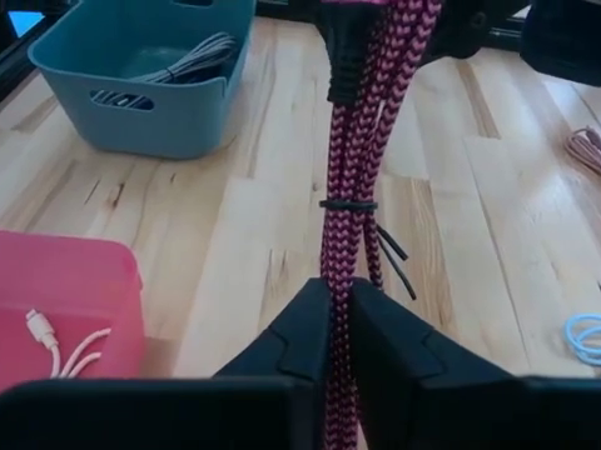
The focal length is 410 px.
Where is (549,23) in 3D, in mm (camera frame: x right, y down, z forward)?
(92, -75, 149)

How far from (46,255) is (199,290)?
0.301 ft

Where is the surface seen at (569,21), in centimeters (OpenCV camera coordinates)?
(9.7, -7.4, 14.5)

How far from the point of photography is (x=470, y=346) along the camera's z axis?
0.259 metres

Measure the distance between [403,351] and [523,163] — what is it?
1.290 feet

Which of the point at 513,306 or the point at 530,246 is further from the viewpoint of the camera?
the point at 530,246

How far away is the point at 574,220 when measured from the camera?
13.65 inches

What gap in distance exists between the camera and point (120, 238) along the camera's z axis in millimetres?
290

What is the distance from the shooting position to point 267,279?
0.915 feet

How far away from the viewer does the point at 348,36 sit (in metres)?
0.092

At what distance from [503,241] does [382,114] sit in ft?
0.905

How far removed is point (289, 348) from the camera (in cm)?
6.8

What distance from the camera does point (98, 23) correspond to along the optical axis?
385mm

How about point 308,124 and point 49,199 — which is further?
point 308,124

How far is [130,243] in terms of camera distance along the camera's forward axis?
288mm

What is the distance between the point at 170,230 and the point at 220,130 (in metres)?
0.101

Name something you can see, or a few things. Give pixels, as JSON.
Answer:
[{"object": "grey cable", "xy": [189, 56]}, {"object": "thin tie", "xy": [348, 206]}]
